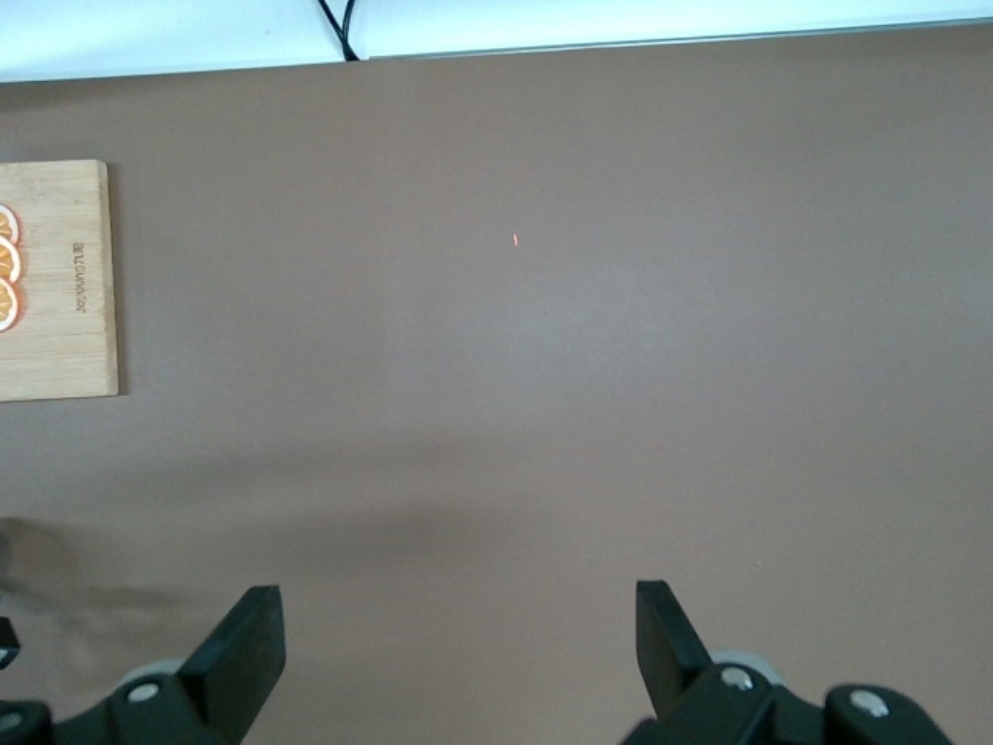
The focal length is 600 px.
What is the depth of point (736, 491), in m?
0.612
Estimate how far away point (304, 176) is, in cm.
60.8
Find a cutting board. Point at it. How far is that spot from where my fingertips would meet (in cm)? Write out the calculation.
Where the fingertips would meet: pixel (460, 593), depth ≈ 16.4 cm
Cutting board: pixel (56, 272), depth ≈ 59.1 cm
Forward = object depth − fingertip depth = 59.1 − 16.4 = 42.7 cm
Right of the fingertips ≈ -43.1 cm
Down from the fingertips ≈ -16.2 cm
Total distance = √(forward² + right² + down²) = √(42.7² + (-43.1)² + (-16.2)²) = 62.8 cm
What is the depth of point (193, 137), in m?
0.607
